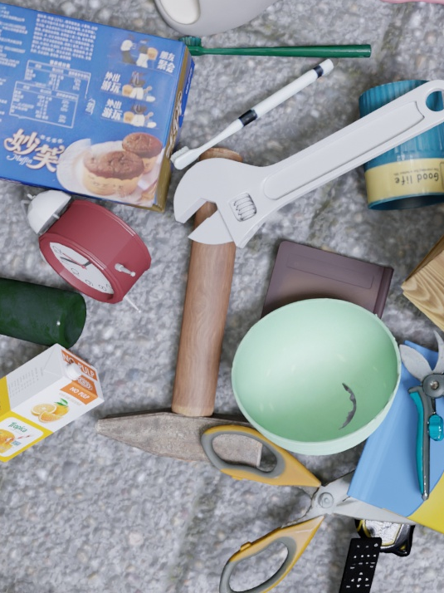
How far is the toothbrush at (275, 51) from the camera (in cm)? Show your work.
Opposite edges: (185, 45), (371, 49)
True span across the line of sight ~ 18.2 cm
Span in the image = sqrt((371 - 185)**2 + (49 - 45)**2) = 186 px
Focal length ~ 760 px
Distance = focal length * true span / span in the image = 760 * 18.2 / 186 = 74.4 cm
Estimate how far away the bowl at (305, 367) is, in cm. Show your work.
Opposite edges: (231, 376), (400, 376)
True span across the line of sight ~ 15.3 cm
Span in the image = 400 - 231 = 169 px
Distance = focal length * true span / span in the image = 760 * 15.3 / 169 = 68.8 cm
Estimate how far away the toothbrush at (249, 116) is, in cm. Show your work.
Opposite edges: (173, 164), (331, 61)
True span across the line of sight ~ 18.1 cm
Span in the image = sqrt((331 - 173)**2 + (164 - 61)**2) = 189 px
Distance = focal length * true span / span in the image = 760 * 18.1 / 189 = 72.8 cm
